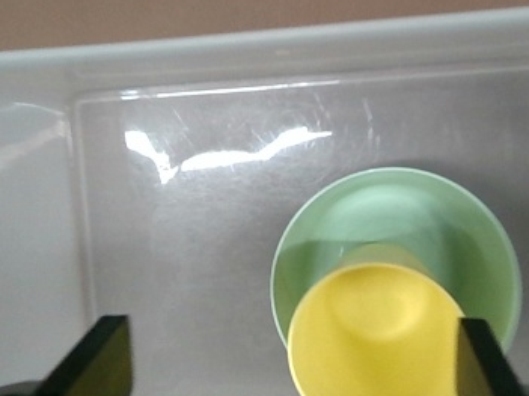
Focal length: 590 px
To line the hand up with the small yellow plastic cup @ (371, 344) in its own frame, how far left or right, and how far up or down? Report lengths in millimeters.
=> right 31 mm / down 57 mm
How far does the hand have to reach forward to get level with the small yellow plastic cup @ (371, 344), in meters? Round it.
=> 0.13 m
